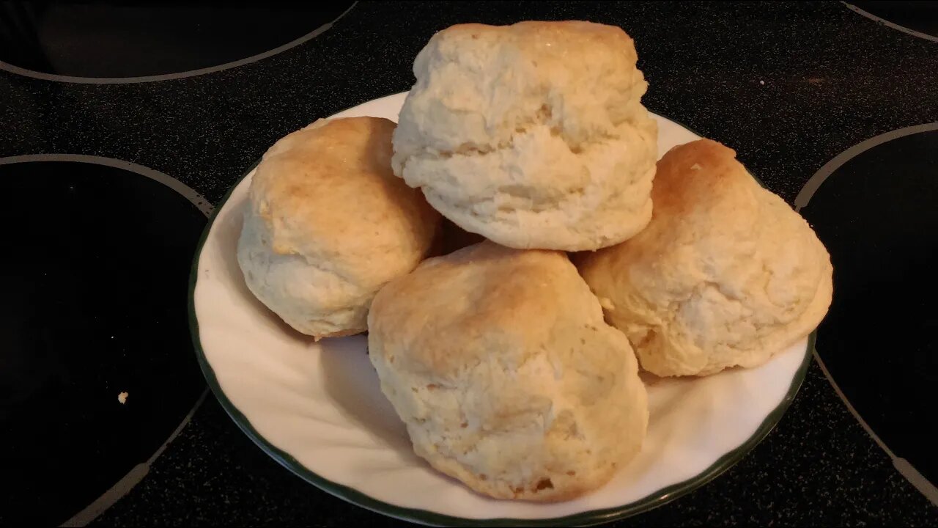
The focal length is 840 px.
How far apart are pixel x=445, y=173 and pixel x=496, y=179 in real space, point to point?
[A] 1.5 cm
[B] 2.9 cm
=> A
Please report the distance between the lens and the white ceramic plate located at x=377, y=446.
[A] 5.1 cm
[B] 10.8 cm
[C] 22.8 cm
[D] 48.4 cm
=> C
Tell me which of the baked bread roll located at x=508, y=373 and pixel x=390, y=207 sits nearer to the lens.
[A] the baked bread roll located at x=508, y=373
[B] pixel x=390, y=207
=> A
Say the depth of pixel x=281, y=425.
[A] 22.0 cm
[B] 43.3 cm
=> A
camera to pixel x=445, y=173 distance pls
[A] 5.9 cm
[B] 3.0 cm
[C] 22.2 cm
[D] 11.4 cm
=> C
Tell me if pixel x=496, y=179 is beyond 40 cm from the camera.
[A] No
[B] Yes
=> A
